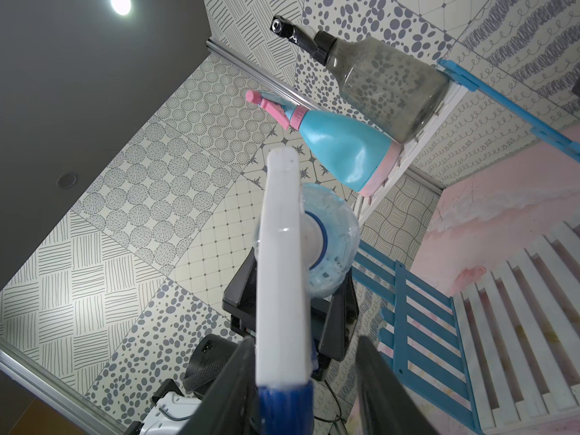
[INFO] depth at point (x=220, y=56): 34.1 inches
[INFO] point (x=348, y=99) depth value: 11.8 inches
[INFO] Distance (point (x=327, y=393), point (x=389, y=67)): 29.4 inches
[INFO] sensor-to-point (x=389, y=67) distance: 10.3 inches
